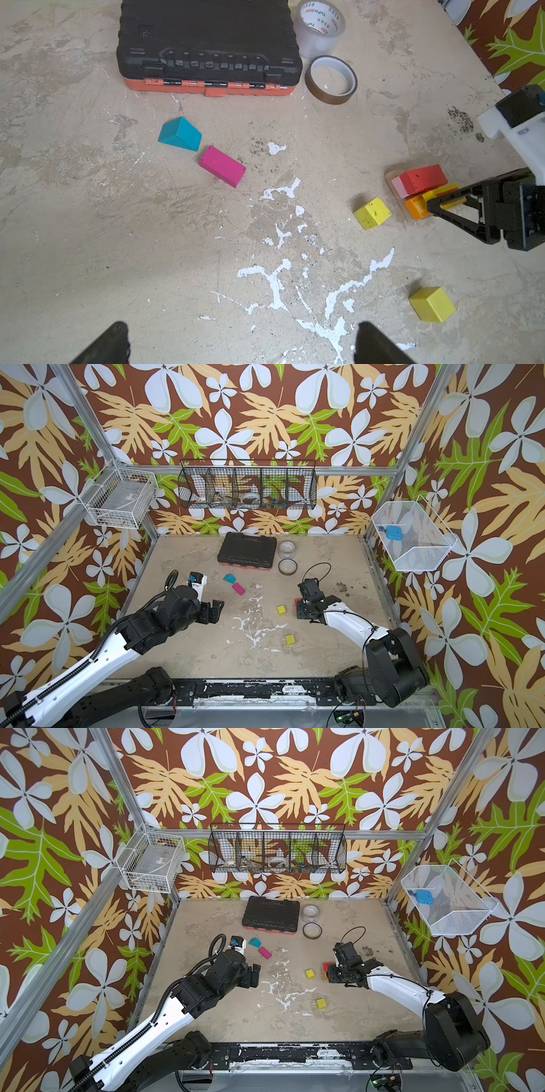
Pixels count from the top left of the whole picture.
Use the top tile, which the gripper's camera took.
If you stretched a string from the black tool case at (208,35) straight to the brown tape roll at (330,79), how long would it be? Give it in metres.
Around 0.232 metres
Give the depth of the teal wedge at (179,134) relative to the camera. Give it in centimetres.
Around 33.4 centimetres
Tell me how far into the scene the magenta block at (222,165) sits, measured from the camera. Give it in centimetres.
Around 33.9 centimetres
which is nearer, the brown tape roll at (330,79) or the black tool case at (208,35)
The black tool case
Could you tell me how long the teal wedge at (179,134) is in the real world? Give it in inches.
Around 2.2 inches
